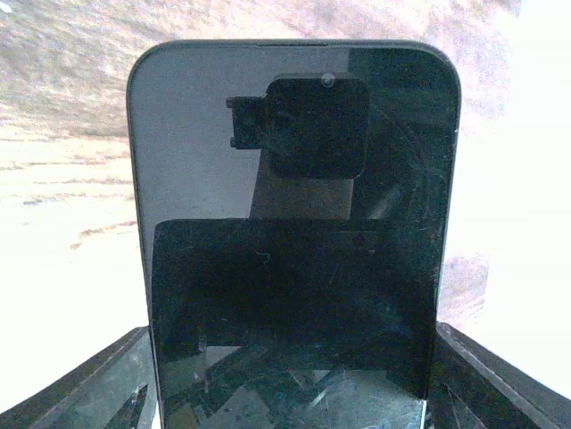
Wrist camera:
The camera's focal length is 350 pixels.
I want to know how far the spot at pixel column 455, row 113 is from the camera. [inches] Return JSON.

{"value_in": 2.9}

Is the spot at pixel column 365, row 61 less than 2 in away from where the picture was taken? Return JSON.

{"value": false}

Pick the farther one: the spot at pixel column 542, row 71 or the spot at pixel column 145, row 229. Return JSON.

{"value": "spot at pixel column 542, row 71"}

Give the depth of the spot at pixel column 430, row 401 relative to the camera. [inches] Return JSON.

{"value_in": 3.4}

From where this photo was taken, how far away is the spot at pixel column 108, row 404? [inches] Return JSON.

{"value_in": 2.6}

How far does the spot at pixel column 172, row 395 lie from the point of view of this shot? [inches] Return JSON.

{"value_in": 3.5}

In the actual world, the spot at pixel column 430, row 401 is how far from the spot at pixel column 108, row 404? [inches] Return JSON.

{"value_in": 2.9}

